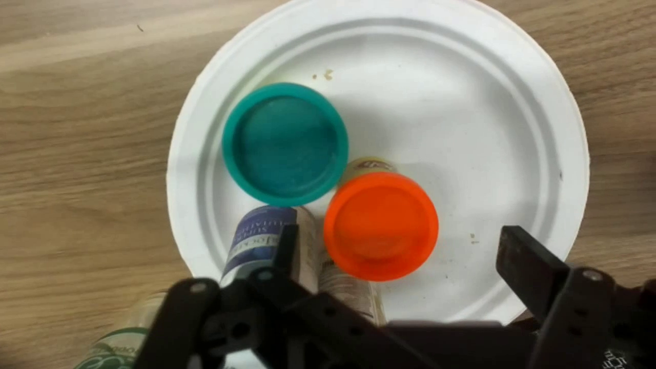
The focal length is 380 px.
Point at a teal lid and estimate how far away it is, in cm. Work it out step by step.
Position in the image: (285, 140)
Edge pixels: (222, 144), (347, 144)
Size in pixels = 347 − 222 = 125 px
Physical size ≈ 5.0 cm
Depth = focal length × physical size / size in pixels = 380 × 5.0 / 125 = 15.2 cm
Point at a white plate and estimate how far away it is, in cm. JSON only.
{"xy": [445, 88], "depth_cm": 19.4}
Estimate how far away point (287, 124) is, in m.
0.150
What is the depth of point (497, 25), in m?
0.168
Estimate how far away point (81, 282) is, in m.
0.240
